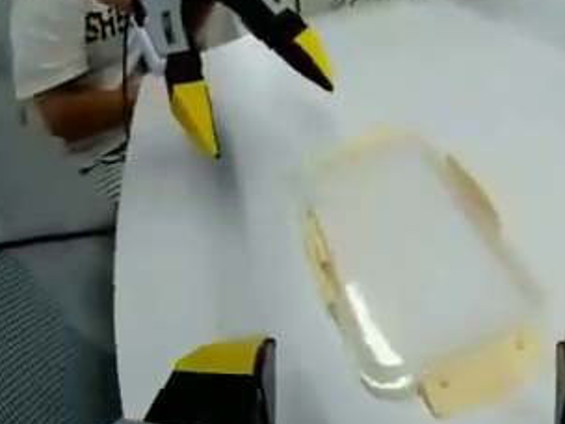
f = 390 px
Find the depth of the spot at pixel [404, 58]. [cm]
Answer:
39.0 cm
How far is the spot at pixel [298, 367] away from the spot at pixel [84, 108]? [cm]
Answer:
64.4 cm
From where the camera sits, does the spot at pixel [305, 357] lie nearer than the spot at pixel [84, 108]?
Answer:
yep
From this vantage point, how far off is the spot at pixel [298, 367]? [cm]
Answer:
20.0 cm
